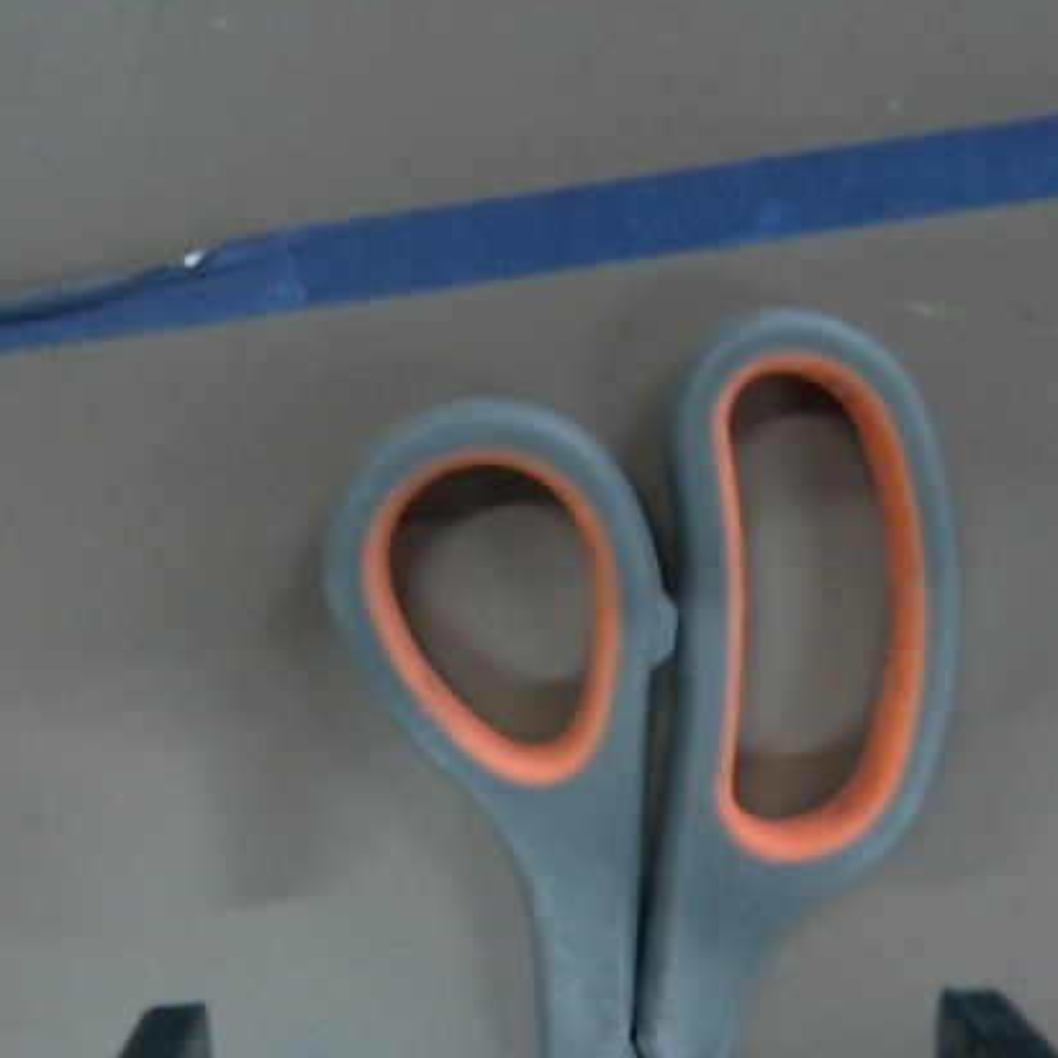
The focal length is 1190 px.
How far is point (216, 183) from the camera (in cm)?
14.7
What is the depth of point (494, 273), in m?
0.150
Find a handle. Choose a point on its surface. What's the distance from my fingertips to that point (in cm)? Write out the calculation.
Where the fingertips would meet: at (566, 1022), depth ≈ 16.0 cm
Handle: at (738, 876), depth ≈ 15.9 cm
Ahead = object depth - fingertip depth = 15.9 - 16.0 = -0.1 cm
Right of the fingertips ≈ 2.3 cm
Down from the fingertips ≈ -2.0 cm
Distance = √(ahead² + right² + down²) = √((-0.1)² + 2.3² + (-2.0)²) = 3.0 cm
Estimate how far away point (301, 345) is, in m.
0.151
